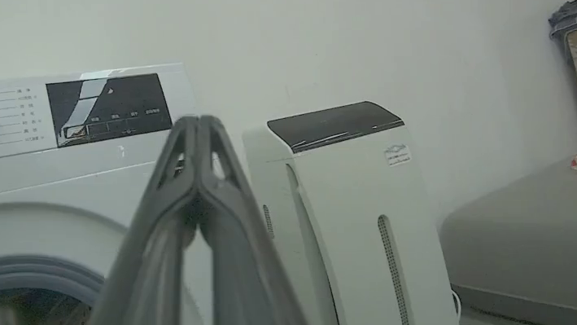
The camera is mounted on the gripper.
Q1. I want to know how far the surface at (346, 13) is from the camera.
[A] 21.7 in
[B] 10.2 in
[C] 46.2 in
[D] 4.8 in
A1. [C] 46.2 in

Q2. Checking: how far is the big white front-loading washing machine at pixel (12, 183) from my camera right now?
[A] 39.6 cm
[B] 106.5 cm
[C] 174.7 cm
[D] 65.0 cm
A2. [A] 39.6 cm

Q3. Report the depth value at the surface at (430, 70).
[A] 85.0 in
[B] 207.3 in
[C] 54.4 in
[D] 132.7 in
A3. [C] 54.4 in

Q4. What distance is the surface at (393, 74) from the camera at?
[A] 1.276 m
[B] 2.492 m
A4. [A] 1.276 m

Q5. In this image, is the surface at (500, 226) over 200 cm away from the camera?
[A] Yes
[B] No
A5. [B] No

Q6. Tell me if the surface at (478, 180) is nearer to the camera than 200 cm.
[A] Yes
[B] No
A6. [A] Yes

